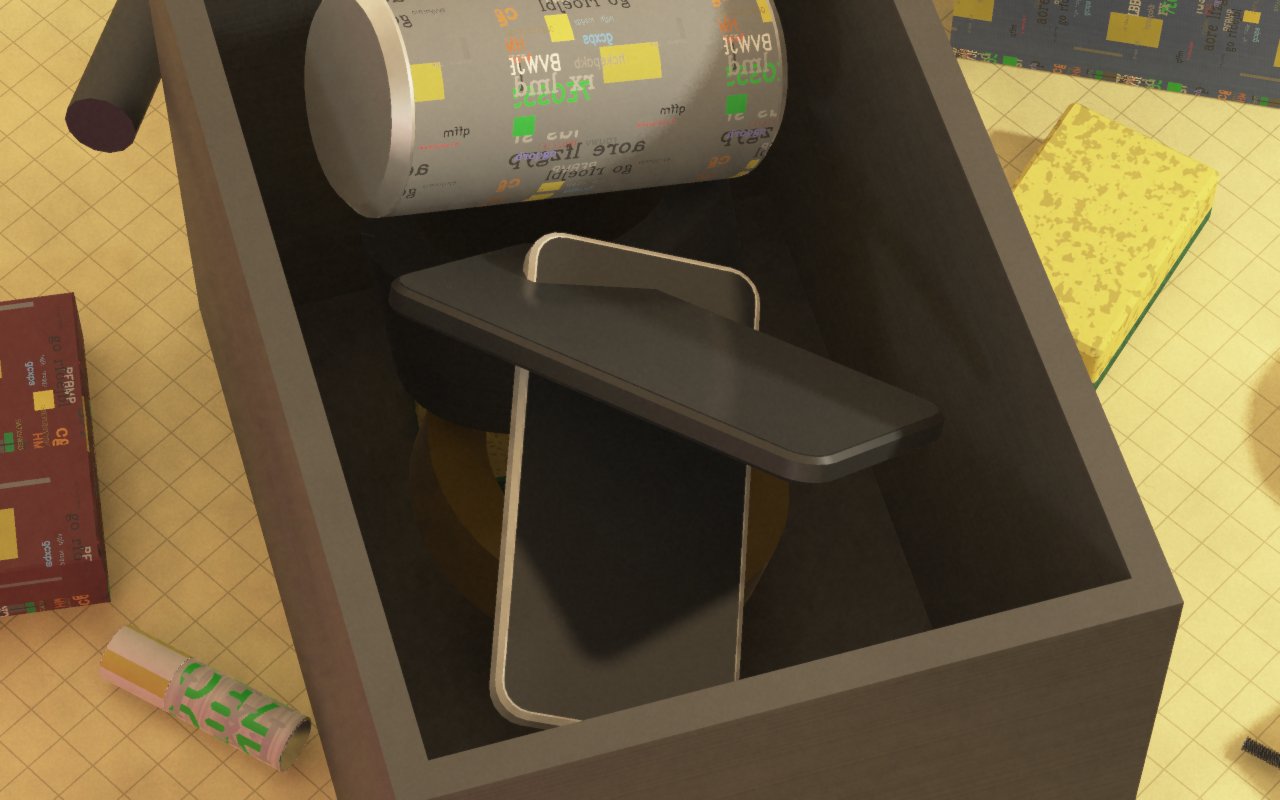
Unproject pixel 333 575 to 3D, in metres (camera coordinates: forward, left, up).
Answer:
(0.978, 0.076, -0.043)

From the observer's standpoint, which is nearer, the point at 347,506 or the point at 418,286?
the point at 347,506

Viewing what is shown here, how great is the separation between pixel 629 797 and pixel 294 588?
0.649ft

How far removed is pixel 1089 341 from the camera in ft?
4.09

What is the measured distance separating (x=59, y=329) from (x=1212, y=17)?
38.7 centimetres

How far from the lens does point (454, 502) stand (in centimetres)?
114.2

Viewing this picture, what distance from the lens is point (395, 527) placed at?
1236mm

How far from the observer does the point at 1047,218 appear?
4.174 ft

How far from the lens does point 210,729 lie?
1190 millimetres

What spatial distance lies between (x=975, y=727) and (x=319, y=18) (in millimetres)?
269

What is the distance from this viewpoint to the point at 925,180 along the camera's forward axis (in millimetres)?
1088

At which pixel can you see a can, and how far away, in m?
(538, 97), 1.067 m

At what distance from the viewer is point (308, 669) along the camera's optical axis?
117.2 centimetres

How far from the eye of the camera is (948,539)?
3.828ft

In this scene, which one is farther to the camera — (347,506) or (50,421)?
(50,421)

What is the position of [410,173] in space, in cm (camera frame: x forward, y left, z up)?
(105.9, 6.1, 6.1)

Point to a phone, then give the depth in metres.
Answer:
(674, 367), 1.036 metres

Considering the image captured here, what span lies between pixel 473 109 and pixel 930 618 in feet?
0.83

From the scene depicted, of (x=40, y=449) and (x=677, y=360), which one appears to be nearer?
(x=677, y=360)
